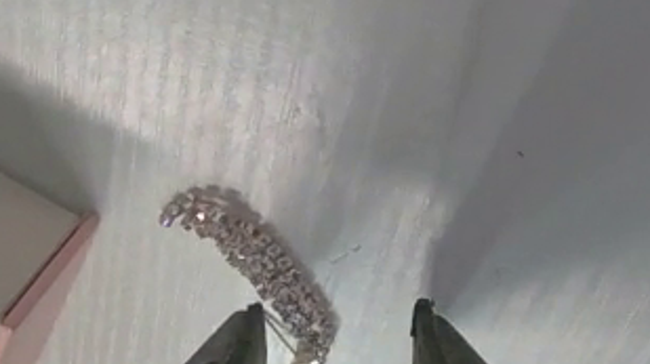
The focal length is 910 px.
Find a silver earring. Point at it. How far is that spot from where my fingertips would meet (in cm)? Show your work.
Where the fingertips would meet: pixel (336, 330), depth ≈ 14.9 cm
Silver earring: pixel (205, 207), depth ≈ 14.9 cm
Ahead = object depth - fingertip depth = 14.9 - 14.9 = 0.0 cm
Right of the fingertips ≈ -2.2 cm
Down from the fingertips ≈ -2.0 cm
Straight-line distance = sqrt(ahead^2 + right^2 + down^2) = sqrt(0.0^2 + (-2.2)^2 + (-2.0)^2) = 3.0 cm
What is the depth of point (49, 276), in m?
0.144
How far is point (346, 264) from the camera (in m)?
0.149
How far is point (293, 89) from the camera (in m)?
0.133
